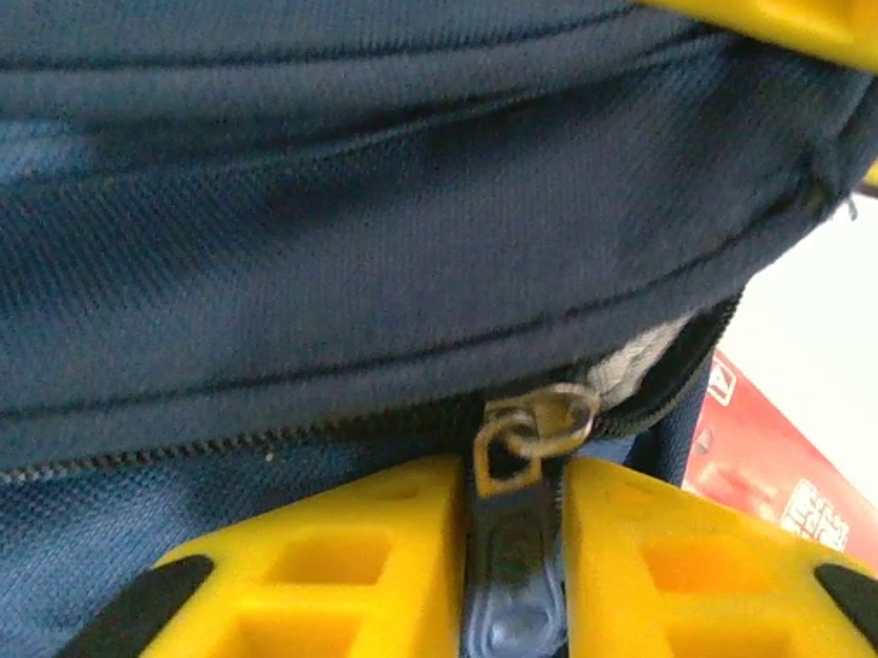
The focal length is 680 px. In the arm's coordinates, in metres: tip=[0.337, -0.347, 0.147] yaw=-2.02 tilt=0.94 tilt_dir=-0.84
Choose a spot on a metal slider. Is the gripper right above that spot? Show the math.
Metal slider: at (534, 427)
Spot straight below the gripper: (512, 492)
Error right in the picture ≈ -0.006 m, after correcting for the viewing angle (in raw pixels, the point is right of the landing spot)
Error up in the picture ≈ 0.007 m
Picture right, in the arm's axes = (cos(yaw), sin(yaw)) = (cos(-2.02), sin(-2.02)) = (-0.434, -0.901)
Picture up, in the arm's axes = (-sin(yaw), cos(yaw)) = (0.901, -0.434)
Move = error right × picture right + error up × picture up = -0.006 × (-0.434, -0.901) + 0.007 × (0.901, -0.434) = (0.009, 0.002) m
Target = tip + move = (0.337, -0.347) + (0.009, 0.002) = (0.346, -0.345) m
Distance to move = √(0.009² + 0.002²) = 0.009 m
Lined up (within 0.02 m)? 0.009 < 0.02, so yes
